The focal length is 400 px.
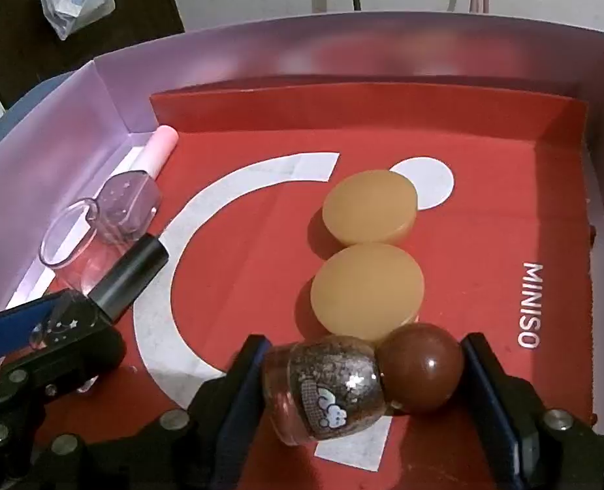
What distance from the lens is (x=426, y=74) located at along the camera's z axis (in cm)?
17.2

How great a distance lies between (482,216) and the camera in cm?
15.3

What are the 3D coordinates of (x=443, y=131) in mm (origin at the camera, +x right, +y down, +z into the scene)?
(69, -57, 184)

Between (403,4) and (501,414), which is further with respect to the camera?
(403,4)

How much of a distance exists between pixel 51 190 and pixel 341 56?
0.200 meters

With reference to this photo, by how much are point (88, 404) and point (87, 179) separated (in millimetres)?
167

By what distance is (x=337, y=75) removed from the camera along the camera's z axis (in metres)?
0.190

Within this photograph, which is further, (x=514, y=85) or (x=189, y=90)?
(x=189, y=90)

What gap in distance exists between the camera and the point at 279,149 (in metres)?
0.215

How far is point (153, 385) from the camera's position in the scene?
0.144 m

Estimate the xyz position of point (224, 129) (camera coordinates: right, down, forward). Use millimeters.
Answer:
(-49, -70, 237)

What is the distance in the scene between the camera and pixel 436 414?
0.367 feet

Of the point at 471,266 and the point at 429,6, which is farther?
the point at 429,6

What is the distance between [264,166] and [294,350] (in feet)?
0.405

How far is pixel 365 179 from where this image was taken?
163mm

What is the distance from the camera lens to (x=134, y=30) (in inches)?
42.87

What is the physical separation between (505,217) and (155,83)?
0.222 meters
